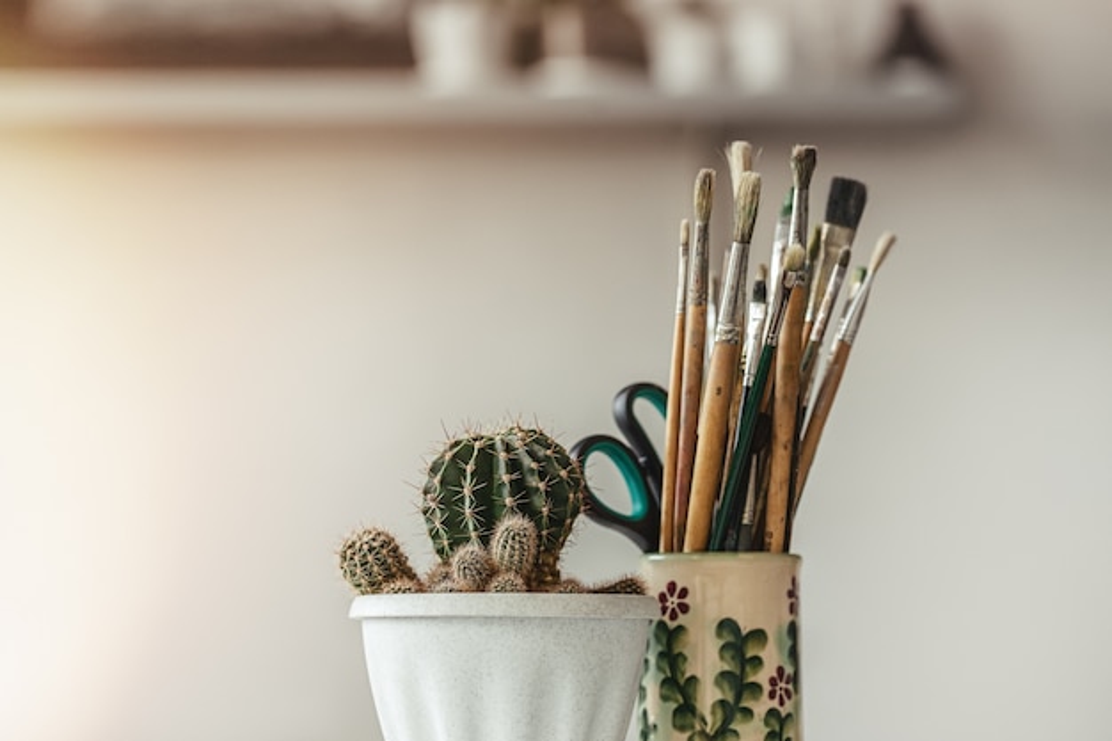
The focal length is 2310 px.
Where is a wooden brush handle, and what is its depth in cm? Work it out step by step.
Position in the image: (786, 425)
Opposite edges: (775, 549), (796, 286)
Size in pixels = √((796 − 775)² + (549 − 286)²) = 264 px
Physical size ≈ 12.9 cm
Depth = focal length × physical size ÷ size in pixels = 2310 × 12.9 ÷ 264 = 112.9 cm
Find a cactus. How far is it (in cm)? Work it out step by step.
Position in the image: (503, 491)
Opposite edges: (423, 487), (581, 496)
Size in pixels = √((581 − 423)² + (496 − 487)²) = 158 px
Physical size ≈ 7.4 cm
Depth = focal length × physical size ÷ size in pixels = 2310 × 7.4 ÷ 158 = 108.2 cm
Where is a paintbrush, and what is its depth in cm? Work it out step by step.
Position in the image: (693, 354)
Opposite edges: (679, 549), (707, 169)
Size in pixels = √((707 − 679)² + (549 − 169)²) = 381 px
Physical size ≈ 18.8 cm
Depth = focal length × physical size ÷ size in pixels = 2310 × 18.8 ÷ 381 = 114.0 cm
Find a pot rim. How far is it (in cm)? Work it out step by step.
Position in the image: (505, 606)
Opposite edges: (352, 606), (658, 606)
Size in pixels = 658 − 352 = 306 px
Physical size ≈ 13.6 cm
Depth = focal length × physical size ÷ size in pixels = 2310 × 13.6 ÷ 306 = 102.7 cm
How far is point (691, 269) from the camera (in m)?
1.154
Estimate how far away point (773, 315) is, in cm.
112.5
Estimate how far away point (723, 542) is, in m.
1.134
